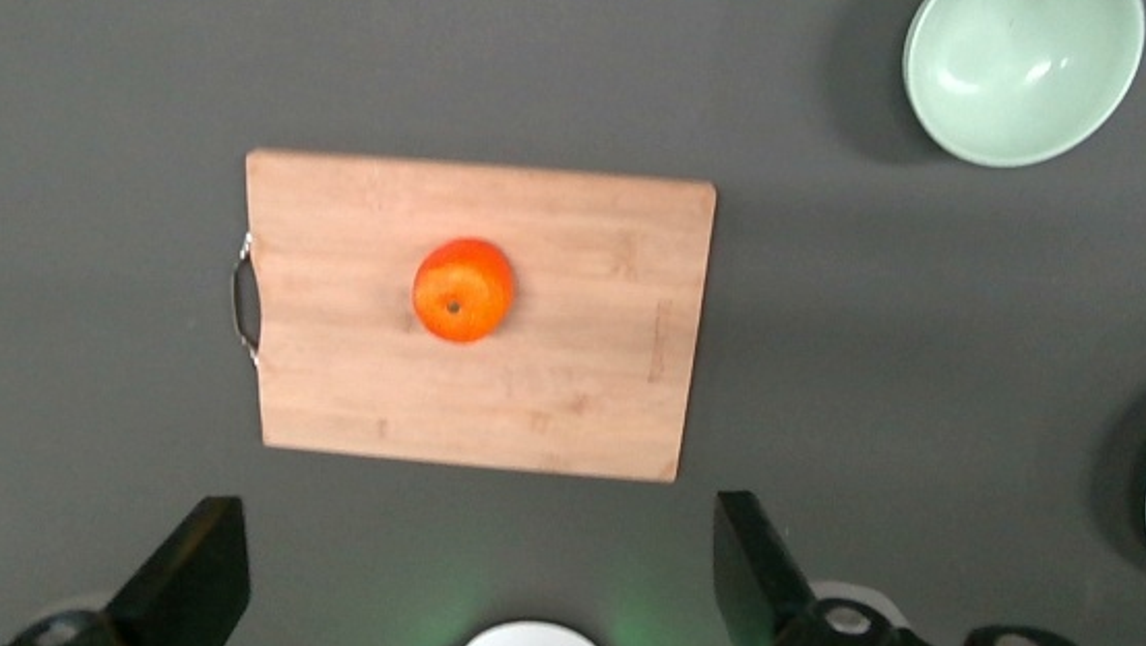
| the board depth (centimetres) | 59.6 |
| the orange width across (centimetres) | 7.0 |
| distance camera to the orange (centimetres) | 52.2 |
